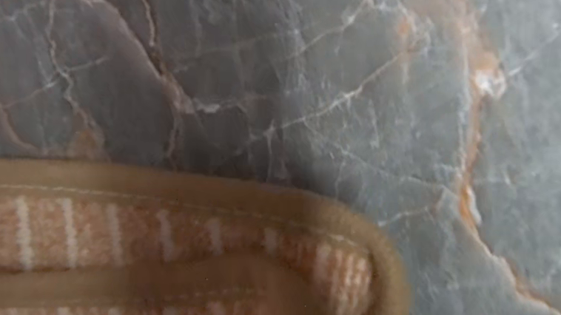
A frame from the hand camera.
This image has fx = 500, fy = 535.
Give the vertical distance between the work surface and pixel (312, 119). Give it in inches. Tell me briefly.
Pixel (312, 119) is 0.0 inches above the work surface.
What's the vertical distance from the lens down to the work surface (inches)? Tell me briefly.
The camera is 4.1 inches above the work surface.
